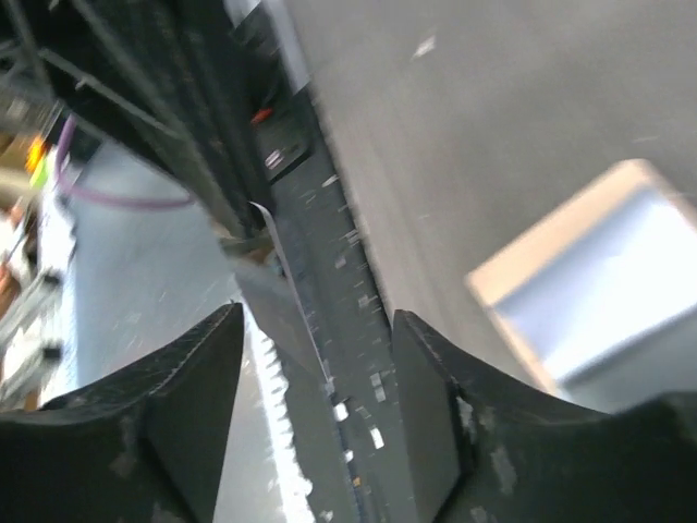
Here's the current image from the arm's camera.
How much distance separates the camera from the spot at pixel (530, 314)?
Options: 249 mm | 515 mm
249 mm
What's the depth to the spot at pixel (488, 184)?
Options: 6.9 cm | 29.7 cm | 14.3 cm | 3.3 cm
29.7 cm
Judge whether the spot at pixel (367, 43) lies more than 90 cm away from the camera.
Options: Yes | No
No
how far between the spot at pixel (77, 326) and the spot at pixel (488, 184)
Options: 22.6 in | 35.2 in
22.6 in
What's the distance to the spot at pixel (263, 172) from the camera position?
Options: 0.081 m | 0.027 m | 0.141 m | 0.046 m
0.141 m
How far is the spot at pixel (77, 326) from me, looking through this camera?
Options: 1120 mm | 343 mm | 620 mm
620 mm
